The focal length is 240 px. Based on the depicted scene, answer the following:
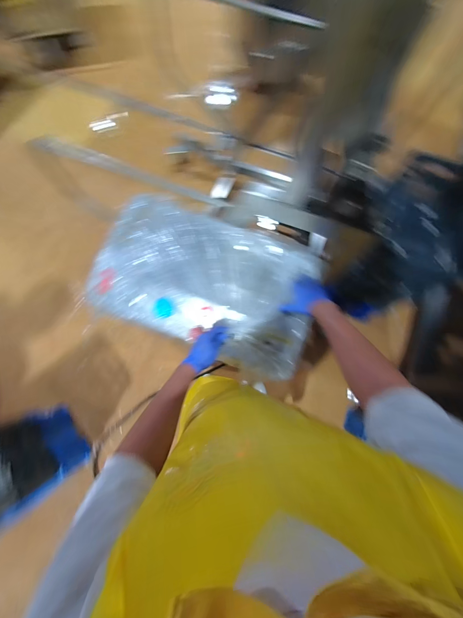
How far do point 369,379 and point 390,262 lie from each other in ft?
2.340

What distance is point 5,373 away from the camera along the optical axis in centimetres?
143.0

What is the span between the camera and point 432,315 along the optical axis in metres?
1.400

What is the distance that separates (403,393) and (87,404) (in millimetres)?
1561

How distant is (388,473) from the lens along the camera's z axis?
217 mm

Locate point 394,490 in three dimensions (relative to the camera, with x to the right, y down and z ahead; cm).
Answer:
(13.8, 15.4, 20.2)

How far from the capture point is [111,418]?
1.385m

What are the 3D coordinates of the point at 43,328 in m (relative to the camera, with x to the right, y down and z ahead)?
(-1.246, 0.127, 1.578)

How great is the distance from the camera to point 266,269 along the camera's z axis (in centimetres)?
75.8

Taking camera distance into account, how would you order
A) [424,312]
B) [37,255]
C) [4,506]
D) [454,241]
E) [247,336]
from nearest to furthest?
1. [247,336]
2. [4,506]
3. [454,241]
4. [424,312]
5. [37,255]

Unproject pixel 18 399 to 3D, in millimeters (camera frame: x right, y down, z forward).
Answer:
(-1202, 510, 1343)

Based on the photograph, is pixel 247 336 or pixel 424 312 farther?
pixel 424 312

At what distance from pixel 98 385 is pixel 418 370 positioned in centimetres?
194.8

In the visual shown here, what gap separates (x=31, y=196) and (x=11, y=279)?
0.548 meters

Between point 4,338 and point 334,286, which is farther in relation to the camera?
point 4,338

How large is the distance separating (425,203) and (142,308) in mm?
1342

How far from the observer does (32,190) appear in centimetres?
152.1

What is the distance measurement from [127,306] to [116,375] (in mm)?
918

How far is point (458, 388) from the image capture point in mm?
1372

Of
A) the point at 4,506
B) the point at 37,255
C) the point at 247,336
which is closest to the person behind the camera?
the point at 247,336

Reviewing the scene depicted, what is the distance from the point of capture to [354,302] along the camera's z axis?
4.509 feet

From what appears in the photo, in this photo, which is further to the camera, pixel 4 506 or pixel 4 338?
pixel 4 338

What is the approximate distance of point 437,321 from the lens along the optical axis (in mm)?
1406
